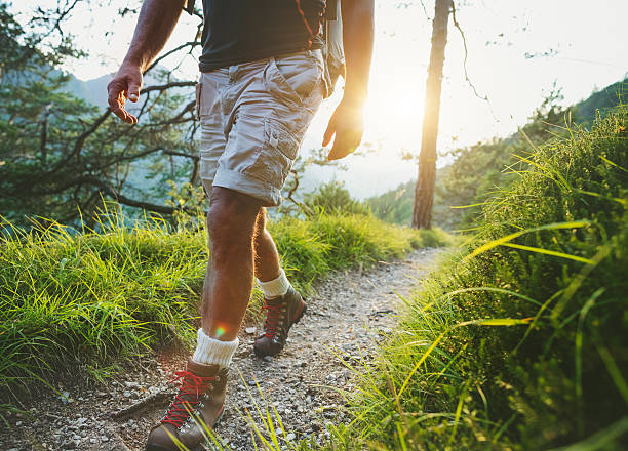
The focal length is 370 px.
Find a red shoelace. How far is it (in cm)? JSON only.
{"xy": [186, 397], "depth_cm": 100.8}
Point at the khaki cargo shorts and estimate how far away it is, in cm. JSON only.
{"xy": [258, 122], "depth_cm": 105.4}
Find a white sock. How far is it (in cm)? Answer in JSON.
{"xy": [213, 350], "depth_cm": 102.4}
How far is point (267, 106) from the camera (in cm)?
108.0
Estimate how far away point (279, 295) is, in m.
1.468
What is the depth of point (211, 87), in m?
1.214
